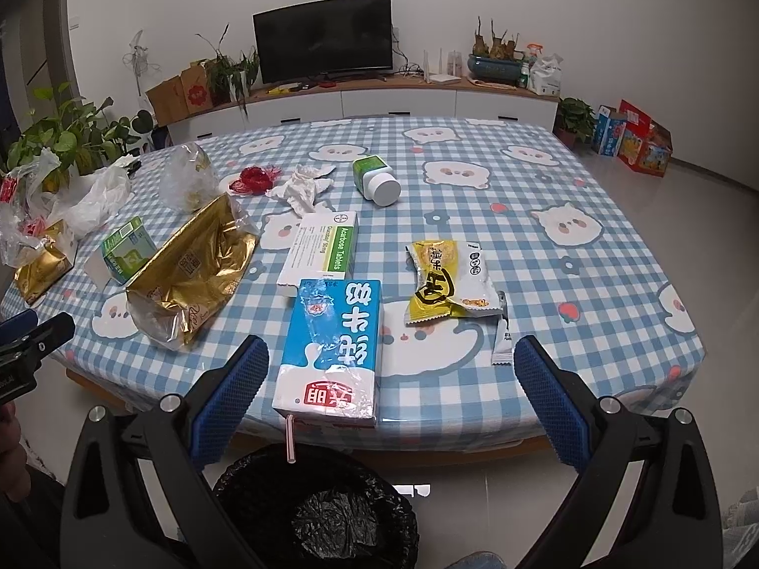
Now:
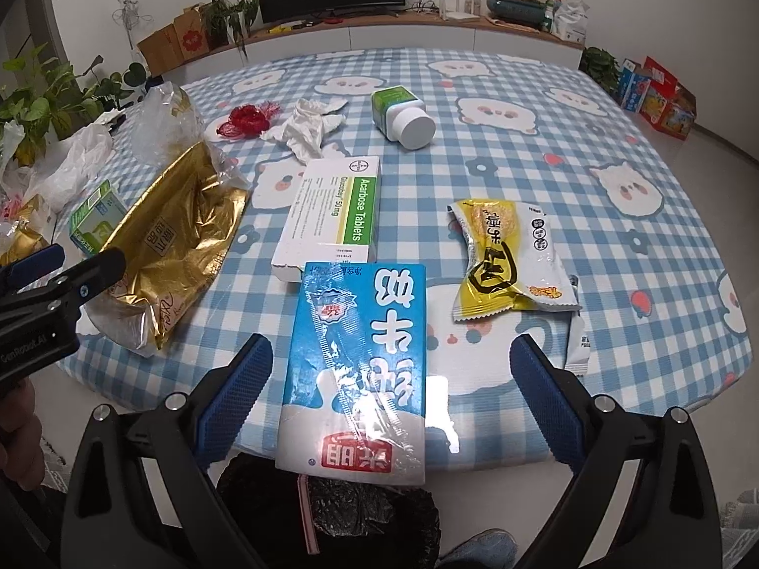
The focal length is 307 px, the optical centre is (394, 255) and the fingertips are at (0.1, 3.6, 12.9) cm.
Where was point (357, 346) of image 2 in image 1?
[332, 328]
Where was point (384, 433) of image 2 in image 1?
[347, 382]
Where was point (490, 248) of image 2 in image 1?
[432, 273]
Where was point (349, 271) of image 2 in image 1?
[330, 284]
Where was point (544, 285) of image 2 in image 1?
[476, 298]
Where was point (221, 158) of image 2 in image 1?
[238, 208]
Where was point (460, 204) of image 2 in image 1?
[414, 244]
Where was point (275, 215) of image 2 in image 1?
[278, 254]
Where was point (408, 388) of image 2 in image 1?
[364, 353]
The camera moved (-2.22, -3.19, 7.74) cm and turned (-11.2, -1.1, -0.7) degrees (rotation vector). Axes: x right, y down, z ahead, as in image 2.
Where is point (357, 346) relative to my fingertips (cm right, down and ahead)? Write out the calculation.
Match in image 1: (332, 328)
Lens distortion: small
With the camera's turn undone = (332, 328) rotated by (11.2, 1.1, 0.7) degrees = (339, 266)
Parallax in y = 266 − 346 = -80 px
Pixels from centre = 266 − 255 = 11 px
Depth = (focal length × move down − pixels from centre × move ahead) ÷ parallax = (307 × (-3.19) − 11 × 7.74) ÷ (-80) = (-979.33 − 85.14) ÷ (-80) = -1064.47 ÷ (-80) = 13.3 cm
Right of the camera ≈ -1.6 cm
Down from the camera ≈ 4.1 cm
From the fingertips = (right, down, depth) − fingertips = (-1.6, 4.1, 13.3) − (0.1, 3.6, 12.9) = (-1.7, 0.5, 0.4) cm
Between the fingers? yes
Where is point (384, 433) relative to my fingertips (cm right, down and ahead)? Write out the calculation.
Match in image 1: (347, 382)
Lens distortion: too large to triangulate
Depth by eye ≈ 11.2 cm
Right of the camera ≈ -0.4 cm
Down from the camera ≈ 7.4 cm
From the fingertips = (right, down, depth) − fingertips = (-0.4, 7.4, 11.2) − (0.1, 3.6, 12.9) = (-0.5, 3.8, -1.7) cm
Between the fingers? no
